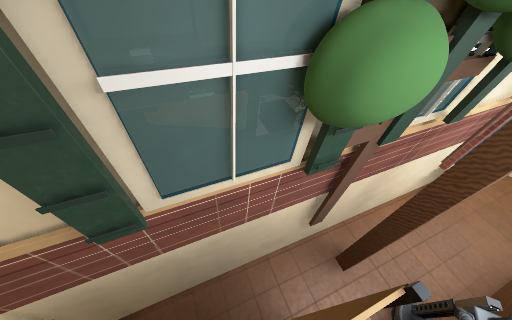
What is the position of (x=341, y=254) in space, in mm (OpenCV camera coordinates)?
(1210, 1338, 2923)

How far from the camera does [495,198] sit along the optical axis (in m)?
4.079

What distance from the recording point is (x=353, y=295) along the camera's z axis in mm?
2802

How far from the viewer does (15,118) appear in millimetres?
447

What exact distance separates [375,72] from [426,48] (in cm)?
15.0

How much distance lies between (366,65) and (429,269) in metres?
3.915

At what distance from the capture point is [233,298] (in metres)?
2.673

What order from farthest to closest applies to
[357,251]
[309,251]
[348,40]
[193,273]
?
[309,251] > [357,251] > [193,273] > [348,40]

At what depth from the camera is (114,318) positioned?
7.732 ft

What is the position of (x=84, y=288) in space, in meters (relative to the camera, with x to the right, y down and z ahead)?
(-1.259, 0.943, 1.515)

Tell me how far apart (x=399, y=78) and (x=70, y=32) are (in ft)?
2.706

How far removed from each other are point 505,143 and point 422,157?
5.145 feet

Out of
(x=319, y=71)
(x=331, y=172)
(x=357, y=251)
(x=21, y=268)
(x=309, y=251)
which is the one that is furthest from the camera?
(x=309, y=251)

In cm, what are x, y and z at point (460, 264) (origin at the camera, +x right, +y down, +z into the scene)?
(315.6, 161.3, 318.6)

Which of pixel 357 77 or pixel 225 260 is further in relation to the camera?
pixel 225 260

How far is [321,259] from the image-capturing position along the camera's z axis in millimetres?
3072

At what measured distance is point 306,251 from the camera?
3130mm

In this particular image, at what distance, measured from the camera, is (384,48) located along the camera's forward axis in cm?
55.4

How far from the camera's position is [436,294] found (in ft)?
9.482

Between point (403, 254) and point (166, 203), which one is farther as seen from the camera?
point (403, 254)

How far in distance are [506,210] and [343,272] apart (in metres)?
3.668

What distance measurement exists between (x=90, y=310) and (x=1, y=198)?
70.08 inches

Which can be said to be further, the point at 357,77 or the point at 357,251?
the point at 357,251
